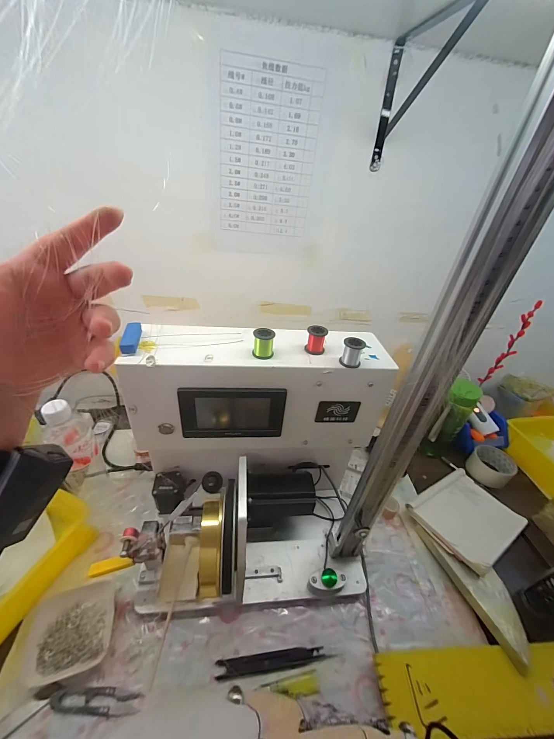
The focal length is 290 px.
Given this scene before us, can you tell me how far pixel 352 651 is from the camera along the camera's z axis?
1.336ft

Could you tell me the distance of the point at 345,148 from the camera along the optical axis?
0.49 meters

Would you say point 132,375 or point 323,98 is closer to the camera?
point 132,375

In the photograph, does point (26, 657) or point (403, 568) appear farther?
point (403, 568)

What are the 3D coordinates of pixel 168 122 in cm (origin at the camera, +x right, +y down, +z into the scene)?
(-17.1, -38.7, 45.9)

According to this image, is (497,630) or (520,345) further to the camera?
(520,345)

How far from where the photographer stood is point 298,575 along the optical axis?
463mm

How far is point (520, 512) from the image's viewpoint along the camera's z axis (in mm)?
557

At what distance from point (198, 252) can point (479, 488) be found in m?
0.74

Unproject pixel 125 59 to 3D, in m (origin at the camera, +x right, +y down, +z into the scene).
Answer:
(-0.215, -0.441, 0.416)

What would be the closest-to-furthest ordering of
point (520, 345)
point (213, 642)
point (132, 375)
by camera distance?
point (132, 375), point (213, 642), point (520, 345)

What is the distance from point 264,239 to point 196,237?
0.417 ft

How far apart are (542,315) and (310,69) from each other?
1.10m

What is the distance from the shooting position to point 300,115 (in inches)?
18.06

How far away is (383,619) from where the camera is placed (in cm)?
44.3

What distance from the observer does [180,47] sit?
1.338ft

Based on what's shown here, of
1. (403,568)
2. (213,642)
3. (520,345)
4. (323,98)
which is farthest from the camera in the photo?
(520,345)

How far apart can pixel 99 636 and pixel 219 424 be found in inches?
12.65

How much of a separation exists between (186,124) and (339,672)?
32.22 inches

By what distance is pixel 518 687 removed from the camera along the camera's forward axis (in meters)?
0.38

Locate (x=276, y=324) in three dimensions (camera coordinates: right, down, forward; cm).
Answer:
(-0.2, -10.0, 65.2)

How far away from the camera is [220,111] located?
0.45 m

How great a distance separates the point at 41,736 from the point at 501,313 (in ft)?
5.29
